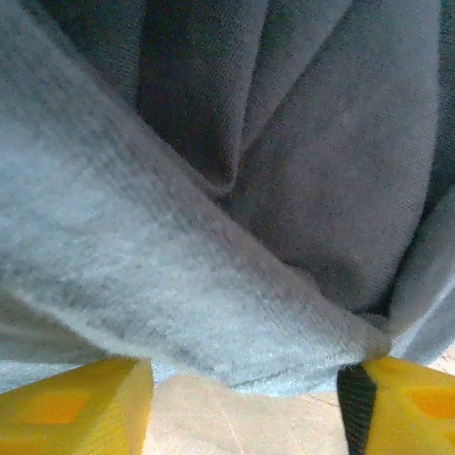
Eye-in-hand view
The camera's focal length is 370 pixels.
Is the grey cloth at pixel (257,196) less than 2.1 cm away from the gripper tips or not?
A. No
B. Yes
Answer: A
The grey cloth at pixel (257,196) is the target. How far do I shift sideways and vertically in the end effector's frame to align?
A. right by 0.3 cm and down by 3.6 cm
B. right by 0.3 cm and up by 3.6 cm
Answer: B
